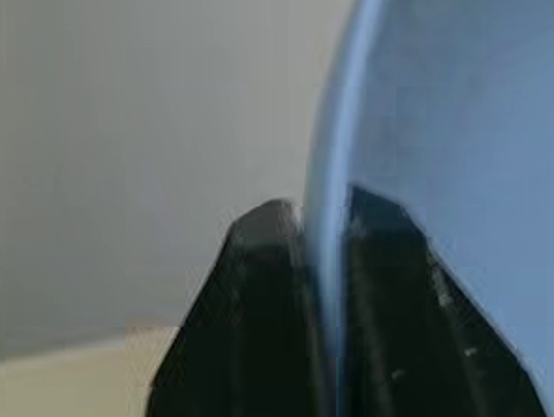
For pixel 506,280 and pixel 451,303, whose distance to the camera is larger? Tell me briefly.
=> Pixel 506,280 is the farther one.
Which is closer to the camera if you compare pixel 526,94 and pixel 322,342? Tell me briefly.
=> It looks like pixel 322,342 is nearer.
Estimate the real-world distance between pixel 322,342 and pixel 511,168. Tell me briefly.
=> Looks like 7.4 centimetres.
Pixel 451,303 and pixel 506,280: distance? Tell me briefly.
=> Approximately 5.9 centimetres.
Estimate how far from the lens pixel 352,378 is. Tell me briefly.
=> About 7.0 centimetres from the camera.
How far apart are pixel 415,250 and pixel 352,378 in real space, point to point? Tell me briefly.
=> Looks like 1.4 centimetres.
